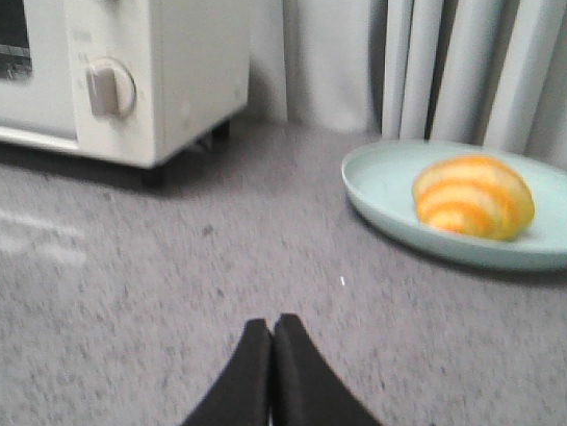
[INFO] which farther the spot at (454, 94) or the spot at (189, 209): The spot at (454, 94).
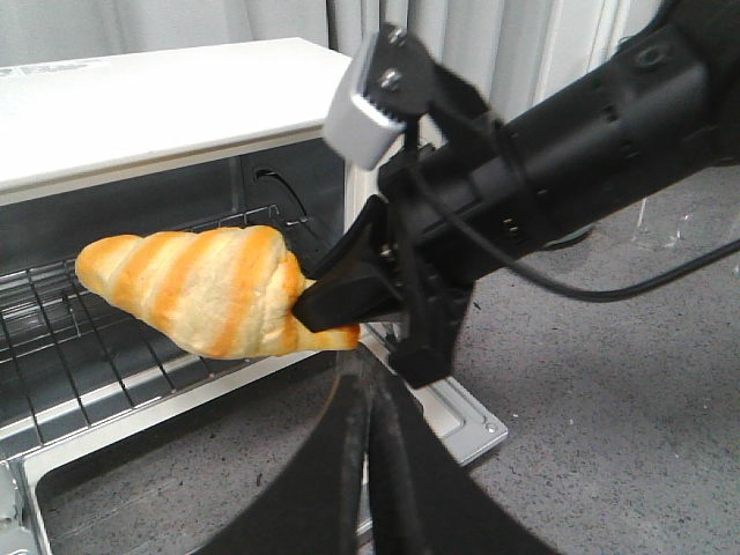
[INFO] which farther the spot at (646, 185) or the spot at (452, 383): The spot at (452, 383).
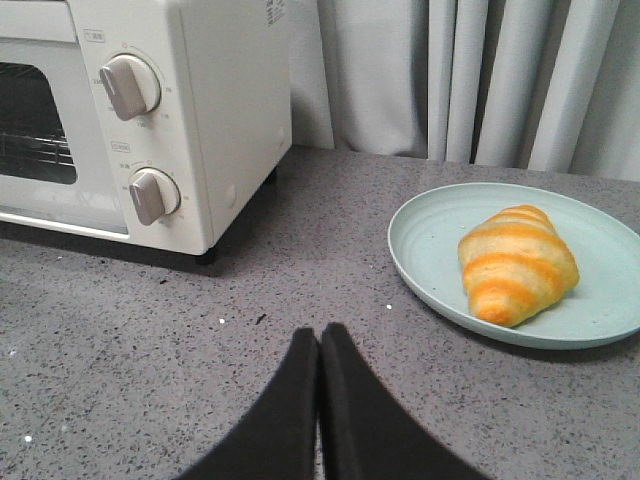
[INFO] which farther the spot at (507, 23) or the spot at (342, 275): The spot at (507, 23).
